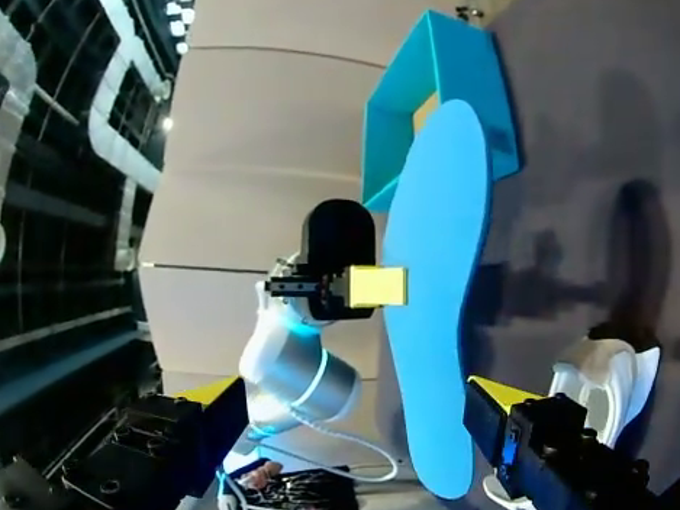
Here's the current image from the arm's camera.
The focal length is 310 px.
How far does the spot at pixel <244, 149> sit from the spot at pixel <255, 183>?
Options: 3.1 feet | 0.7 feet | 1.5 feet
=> 0.7 feet
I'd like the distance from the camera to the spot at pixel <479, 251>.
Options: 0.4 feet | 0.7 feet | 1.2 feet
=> 0.4 feet
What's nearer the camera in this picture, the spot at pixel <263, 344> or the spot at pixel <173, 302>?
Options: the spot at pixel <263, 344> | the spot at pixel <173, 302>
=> the spot at pixel <263, 344>
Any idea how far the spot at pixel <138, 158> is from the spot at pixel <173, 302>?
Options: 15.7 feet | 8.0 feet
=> 15.7 feet
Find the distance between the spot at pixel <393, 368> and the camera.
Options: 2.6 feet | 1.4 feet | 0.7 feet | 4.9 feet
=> 2.6 feet
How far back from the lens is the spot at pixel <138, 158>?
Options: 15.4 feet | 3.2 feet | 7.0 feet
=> 15.4 feet
